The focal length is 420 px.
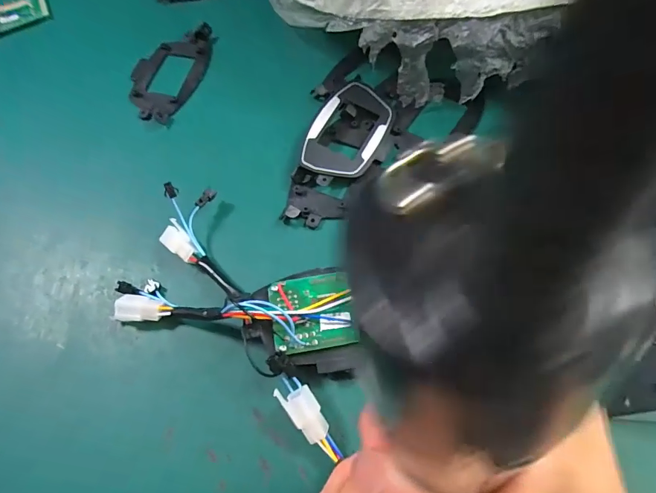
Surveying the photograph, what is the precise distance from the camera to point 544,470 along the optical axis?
4.29 inches

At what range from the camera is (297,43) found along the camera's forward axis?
0.421 metres

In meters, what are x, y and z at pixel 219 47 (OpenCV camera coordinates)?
(-0.111, -0.204, 0.430)

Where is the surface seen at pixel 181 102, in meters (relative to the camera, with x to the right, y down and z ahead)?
(-0.138, -0.136, 0.398)

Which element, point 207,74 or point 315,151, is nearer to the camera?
point 315,151

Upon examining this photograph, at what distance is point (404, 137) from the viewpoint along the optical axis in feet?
1.202

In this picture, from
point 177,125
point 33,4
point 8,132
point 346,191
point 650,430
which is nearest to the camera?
point 650,430

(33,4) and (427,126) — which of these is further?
(33,4)

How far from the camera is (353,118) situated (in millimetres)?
371

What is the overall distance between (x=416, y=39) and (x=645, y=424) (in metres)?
0.317

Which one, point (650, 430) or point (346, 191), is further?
point (346, 191)

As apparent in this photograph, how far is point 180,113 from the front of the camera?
15.45 inches

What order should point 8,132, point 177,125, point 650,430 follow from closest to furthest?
point 650,430, point 177,125, point 8,132

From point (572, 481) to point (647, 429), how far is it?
0.675ft

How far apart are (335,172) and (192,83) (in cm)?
18.4

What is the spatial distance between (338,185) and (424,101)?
0.116 m

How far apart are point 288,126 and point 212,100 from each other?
8.1cm

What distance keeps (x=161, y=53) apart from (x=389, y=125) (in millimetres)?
255

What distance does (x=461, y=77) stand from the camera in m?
0.331

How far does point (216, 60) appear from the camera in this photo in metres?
0.423

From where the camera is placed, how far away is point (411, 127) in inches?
14.66

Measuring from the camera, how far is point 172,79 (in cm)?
40.9

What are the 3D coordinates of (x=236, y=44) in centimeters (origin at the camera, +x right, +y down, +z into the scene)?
(-9.4, -20.6, 42.9)
